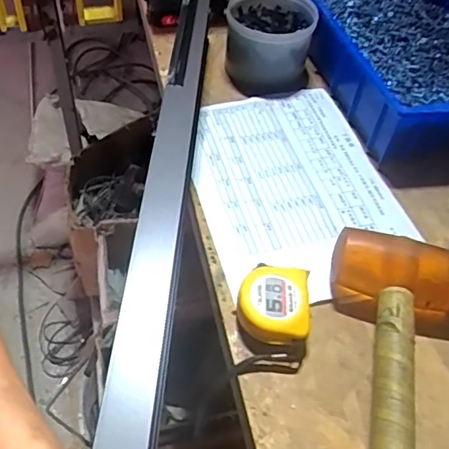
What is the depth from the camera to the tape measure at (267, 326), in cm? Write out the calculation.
Edge pixels: (277, 266), (272, 372)
Physical span across the view ~ 9.4 cm
Span in pixels = sqrt((277 - 272)**2 + (372 - 266)**2) = 106 px
Focal length ~ 520 px
Depth = focal length * physical span / span in pixels = 520 * 9.4 / 106 = 46.1 cm
